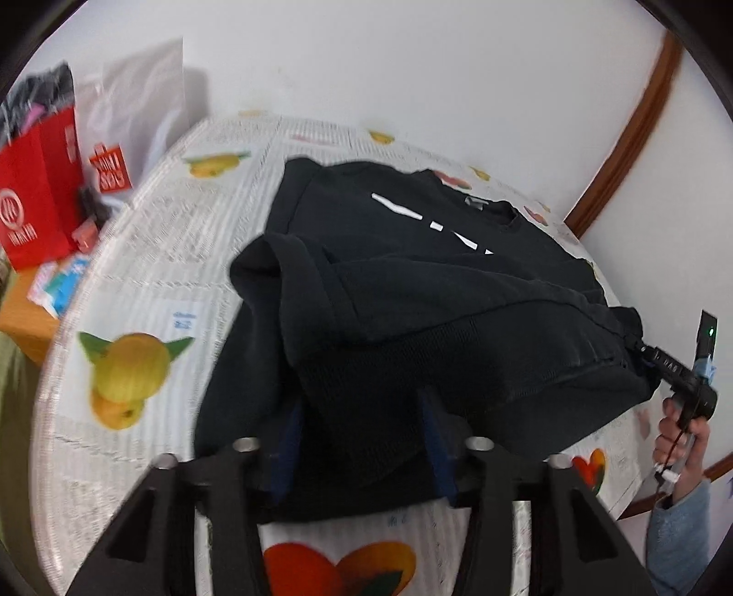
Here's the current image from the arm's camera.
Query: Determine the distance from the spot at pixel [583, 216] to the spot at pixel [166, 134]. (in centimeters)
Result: 104.1 cm
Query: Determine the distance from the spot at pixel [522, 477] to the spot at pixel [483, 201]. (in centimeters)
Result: 40.3 cm
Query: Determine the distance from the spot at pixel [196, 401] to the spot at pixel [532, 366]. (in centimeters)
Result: 18.6 cm
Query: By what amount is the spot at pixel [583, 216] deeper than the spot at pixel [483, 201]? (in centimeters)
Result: 24.9 cm
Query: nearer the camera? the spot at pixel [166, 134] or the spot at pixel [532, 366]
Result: the spot at pixel [532, 366]
